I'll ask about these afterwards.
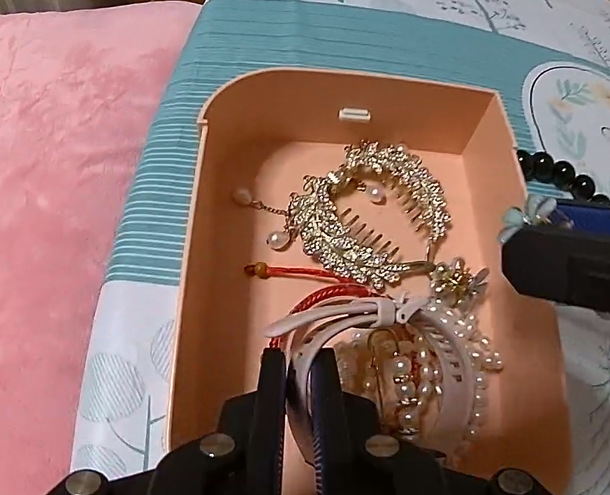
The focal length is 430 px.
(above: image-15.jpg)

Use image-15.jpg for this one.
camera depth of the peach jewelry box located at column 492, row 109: 7.1 inches
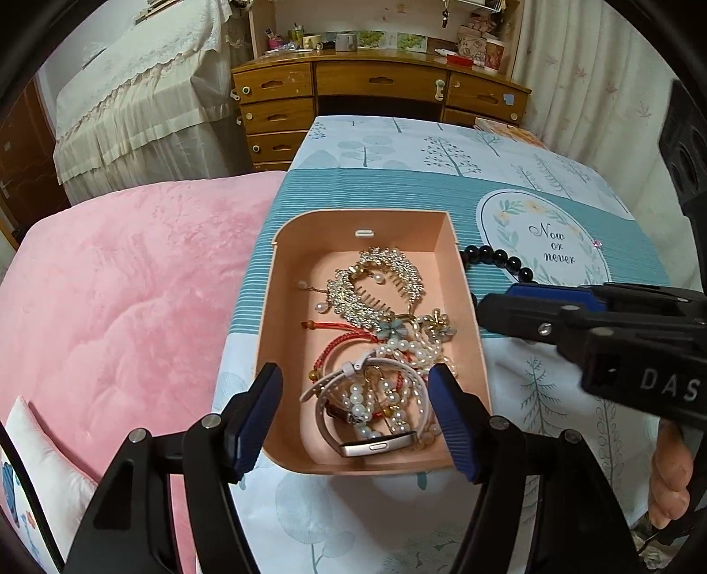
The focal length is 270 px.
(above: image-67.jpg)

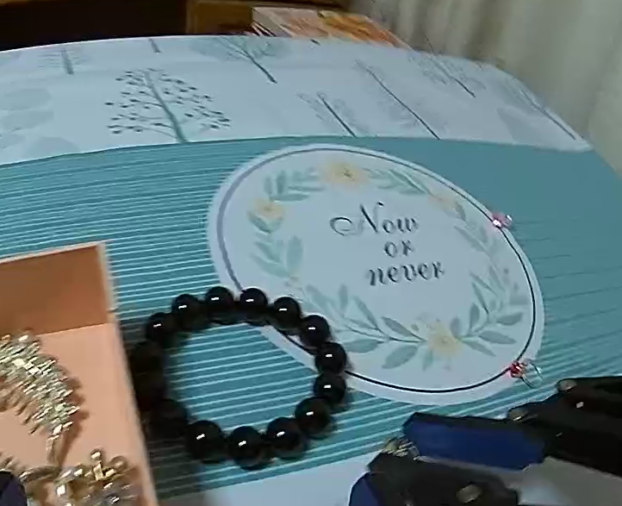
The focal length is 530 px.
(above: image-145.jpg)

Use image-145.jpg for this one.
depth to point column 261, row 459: 7.4 inches
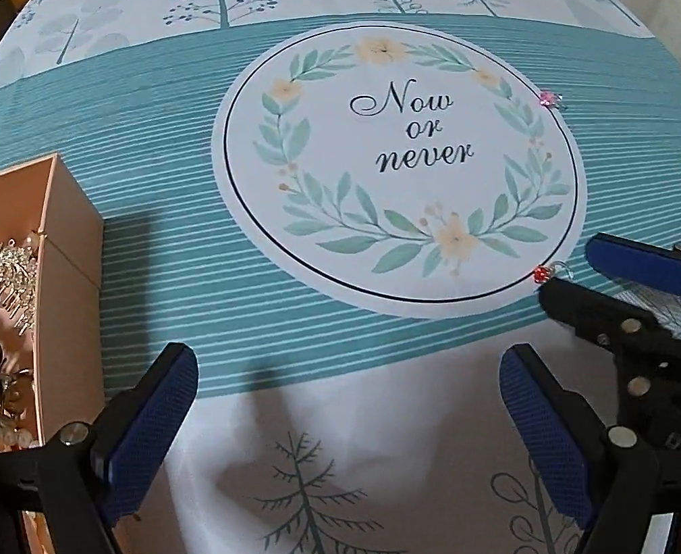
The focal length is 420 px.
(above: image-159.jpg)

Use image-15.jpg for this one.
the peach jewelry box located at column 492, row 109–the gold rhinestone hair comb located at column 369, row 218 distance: 3.1 inches
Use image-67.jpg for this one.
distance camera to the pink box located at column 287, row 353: 7.2 inches
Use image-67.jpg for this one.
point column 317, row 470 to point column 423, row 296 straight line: 5.8 inches
